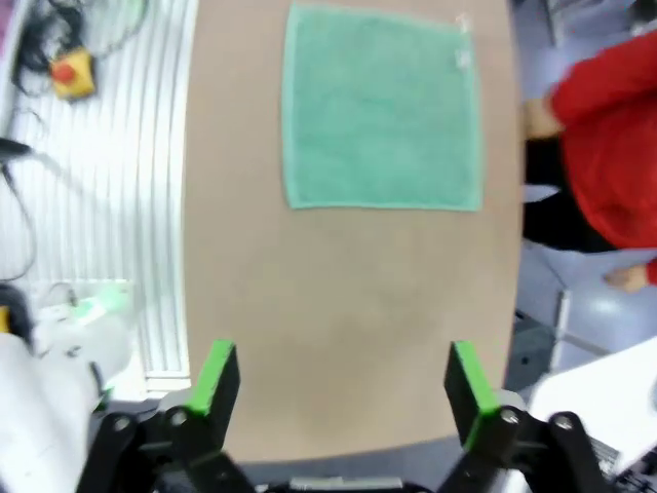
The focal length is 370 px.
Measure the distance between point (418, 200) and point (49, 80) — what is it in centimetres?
75.7

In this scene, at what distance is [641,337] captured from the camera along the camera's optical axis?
2186 millimetres

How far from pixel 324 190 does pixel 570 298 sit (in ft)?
6.472

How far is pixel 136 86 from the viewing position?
586 mm

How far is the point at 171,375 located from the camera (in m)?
0.664

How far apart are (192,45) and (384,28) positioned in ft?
1.040

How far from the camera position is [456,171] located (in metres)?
0.603

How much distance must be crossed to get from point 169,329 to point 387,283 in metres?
0.413

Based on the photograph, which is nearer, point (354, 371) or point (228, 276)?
point (228, 276)

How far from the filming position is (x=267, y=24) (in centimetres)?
50.2

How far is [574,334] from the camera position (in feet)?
6.293

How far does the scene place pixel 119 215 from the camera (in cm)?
60.8

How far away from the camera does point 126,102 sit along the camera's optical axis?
1.920ft

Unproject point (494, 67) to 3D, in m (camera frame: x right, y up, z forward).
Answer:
(0.317, 0.364, 0.604)

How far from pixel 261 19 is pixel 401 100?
0.869 feet

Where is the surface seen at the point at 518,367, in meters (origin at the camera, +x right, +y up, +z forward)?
(0.747, -0.440, 1.296)

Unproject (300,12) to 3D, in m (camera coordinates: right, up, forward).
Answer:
(-0.048, 0.393, 0.511)

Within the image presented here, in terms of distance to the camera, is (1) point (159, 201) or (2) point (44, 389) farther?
(1) point (159, 201)

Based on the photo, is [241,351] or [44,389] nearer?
[44,389]

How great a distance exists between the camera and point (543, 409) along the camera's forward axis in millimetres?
753

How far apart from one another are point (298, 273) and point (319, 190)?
0.129 m
